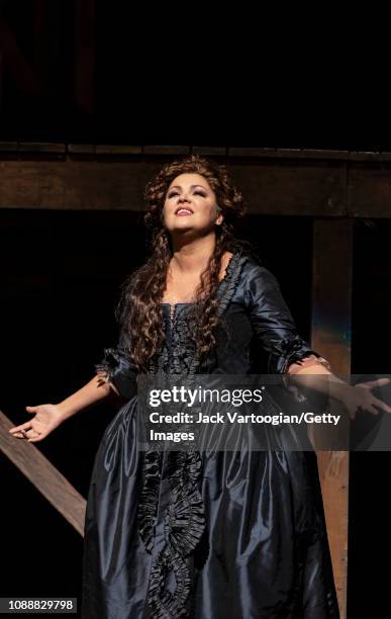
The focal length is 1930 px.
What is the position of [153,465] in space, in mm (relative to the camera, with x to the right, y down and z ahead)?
(-130, 478, 5922)

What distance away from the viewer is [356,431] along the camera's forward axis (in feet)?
26.5

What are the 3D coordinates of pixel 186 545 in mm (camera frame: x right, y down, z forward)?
(-26, 683, 5598)

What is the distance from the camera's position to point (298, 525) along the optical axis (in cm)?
578

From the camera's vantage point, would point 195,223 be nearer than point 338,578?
Yes

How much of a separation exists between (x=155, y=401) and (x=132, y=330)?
299 millimetres

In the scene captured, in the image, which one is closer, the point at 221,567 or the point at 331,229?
the point at 221,567

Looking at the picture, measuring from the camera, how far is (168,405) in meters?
6.04

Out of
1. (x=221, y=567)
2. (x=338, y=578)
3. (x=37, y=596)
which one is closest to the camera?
(x=221, y=567)

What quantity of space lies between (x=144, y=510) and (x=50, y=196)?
2.28 m

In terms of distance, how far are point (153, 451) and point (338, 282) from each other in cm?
197

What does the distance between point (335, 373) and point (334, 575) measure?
2.60 ft

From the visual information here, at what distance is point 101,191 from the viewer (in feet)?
25.6

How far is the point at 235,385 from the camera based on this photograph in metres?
6.08

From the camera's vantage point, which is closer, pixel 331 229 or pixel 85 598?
pixel 85 598

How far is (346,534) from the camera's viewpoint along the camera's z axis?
24.9 ft

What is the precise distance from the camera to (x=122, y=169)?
7.80 m

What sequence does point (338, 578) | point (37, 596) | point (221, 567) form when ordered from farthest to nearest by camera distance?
point (37, 596) > point (338, 578) > point (221, 567)

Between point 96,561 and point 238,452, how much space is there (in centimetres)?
55

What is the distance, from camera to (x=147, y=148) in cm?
779

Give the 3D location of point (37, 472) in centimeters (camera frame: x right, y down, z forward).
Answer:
(-63, 66, 777)

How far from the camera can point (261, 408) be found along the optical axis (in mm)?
6098

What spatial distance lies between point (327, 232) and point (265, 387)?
172 centimetres
